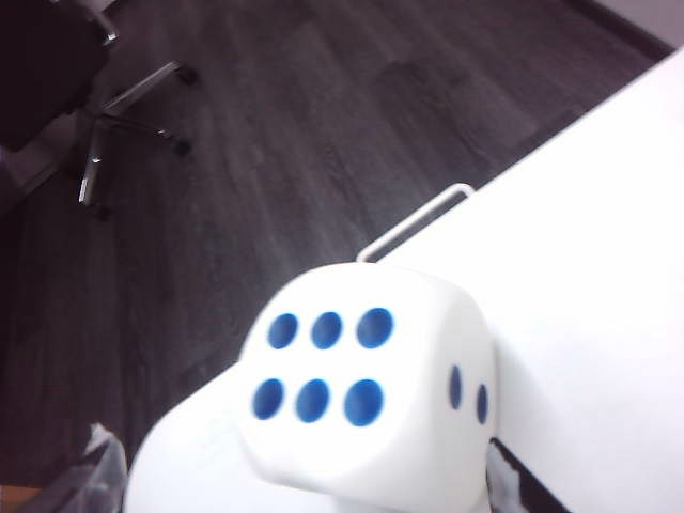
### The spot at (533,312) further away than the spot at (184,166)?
No.

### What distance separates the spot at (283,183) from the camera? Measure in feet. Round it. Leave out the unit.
5

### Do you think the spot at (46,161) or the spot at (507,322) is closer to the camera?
spot at (507,322)

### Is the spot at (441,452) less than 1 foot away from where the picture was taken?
Yes.

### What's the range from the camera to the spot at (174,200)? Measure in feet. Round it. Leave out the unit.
5

